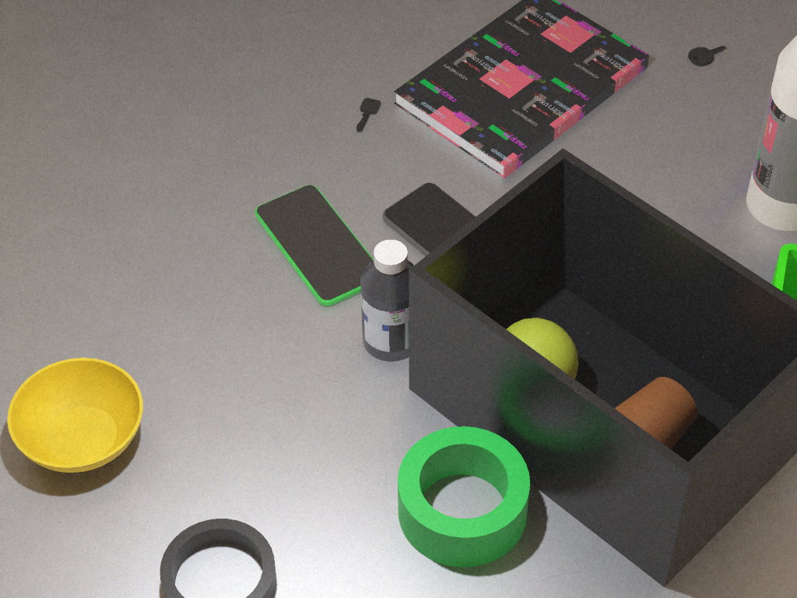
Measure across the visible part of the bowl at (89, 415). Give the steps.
Physical span ≈ 11.7 cm
Endpoints: (8, 415), (141, 415)
Span in pixels = 141 - 8 = 133 px
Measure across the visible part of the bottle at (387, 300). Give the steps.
Physical span ≈ 4.3 cm
Endpoints: (361, 299), (408, 301)
Span in pixels = √((408 - 361)² + (301 - 299)²) = 47 px
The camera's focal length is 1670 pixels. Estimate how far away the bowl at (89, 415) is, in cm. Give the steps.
Distance from the camera = focal length × physical span / span in pixels = 1670 × 11.7 / 133 = 146.9 cm
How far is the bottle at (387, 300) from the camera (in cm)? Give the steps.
Distance from the camera = focal length × physical span / span in pixels = 1670 × 4.3 / 47 = 152.8 cm
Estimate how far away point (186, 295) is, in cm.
162.3
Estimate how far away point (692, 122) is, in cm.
177.1
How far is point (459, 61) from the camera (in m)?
1.806
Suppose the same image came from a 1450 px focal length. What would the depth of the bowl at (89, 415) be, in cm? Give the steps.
Distance from the camera = focal length × physical span / span in pixels = 1450 × 11.7 / 133 = 127.6 cm
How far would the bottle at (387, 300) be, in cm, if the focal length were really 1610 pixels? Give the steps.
Distance from the camera = focal length × physical span / span in pixels = 1610 × 4.3 / 47 = 147.3 cm
